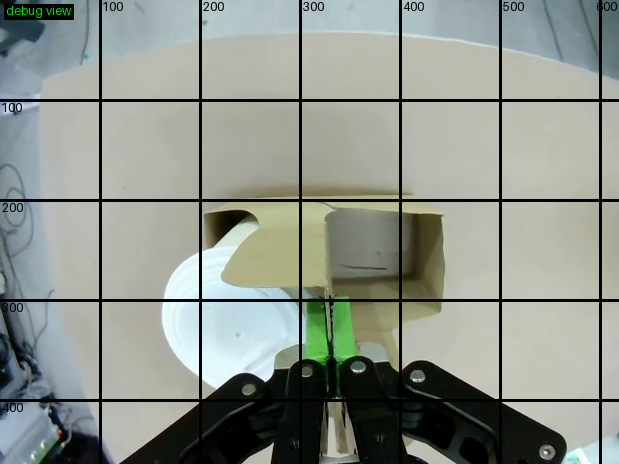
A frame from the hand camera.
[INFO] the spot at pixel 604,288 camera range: 35.2 centimetres.
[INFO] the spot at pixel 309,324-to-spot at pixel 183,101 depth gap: 19.0 centimetres.
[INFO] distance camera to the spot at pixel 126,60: 31.6 centimetres.
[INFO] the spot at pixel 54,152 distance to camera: 33.8 centimetres.
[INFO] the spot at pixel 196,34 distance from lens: 112.0 centimetres.
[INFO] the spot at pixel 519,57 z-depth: 30.4 centimetres.
